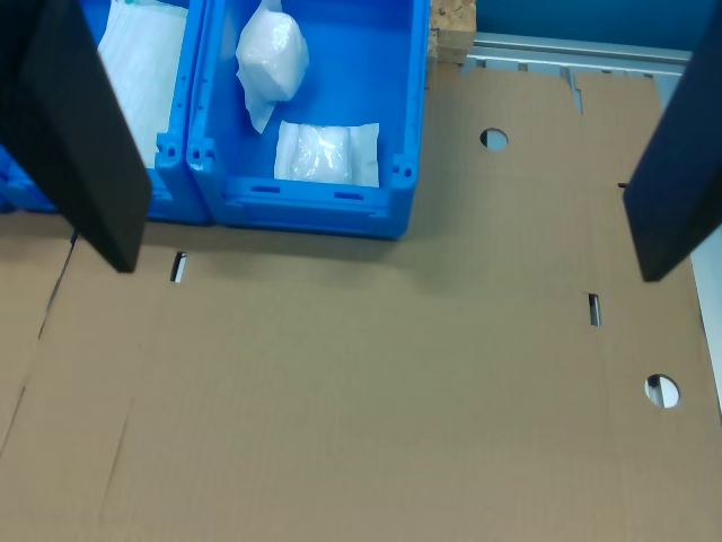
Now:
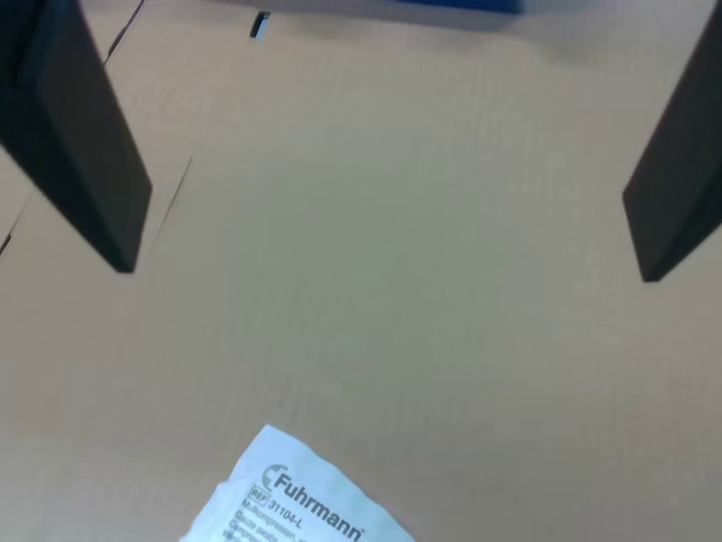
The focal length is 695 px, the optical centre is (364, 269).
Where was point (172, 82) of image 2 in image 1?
[105, 337]
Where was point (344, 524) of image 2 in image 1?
out of view
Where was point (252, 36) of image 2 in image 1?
[172, 280]
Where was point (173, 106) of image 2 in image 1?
[108, 363]
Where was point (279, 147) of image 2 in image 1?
[201, 398]
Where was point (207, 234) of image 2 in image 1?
[145, 495]
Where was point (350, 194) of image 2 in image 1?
[262, 442]
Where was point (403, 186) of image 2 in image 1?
[305, 430]
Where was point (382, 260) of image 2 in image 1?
[290, 507]
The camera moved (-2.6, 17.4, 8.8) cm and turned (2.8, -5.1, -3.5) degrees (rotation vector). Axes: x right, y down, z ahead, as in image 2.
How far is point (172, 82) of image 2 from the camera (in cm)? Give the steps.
In image 1: (105, 337)
Lens distortion: small
Without the rotation = (105, 337) rotated by (-2.8, 5.1, 3.5) degrees = (168, 355)
Disparity in y = 355 - 82 = 273 px
Pixels from centre = 355 - 269 = 86 px
Depth = (focal length * move down - pixels from centre * move ahead) / disparity = (695 * 17.4 - 86 * 8.8) / 273 = (12093 - 756.8) / 273 = 11336.2 / 273 = 41.5 cm
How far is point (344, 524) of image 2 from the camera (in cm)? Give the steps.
In image 1: out of view, so can't triangulate
Depth by eye ≈ 25.0 cm
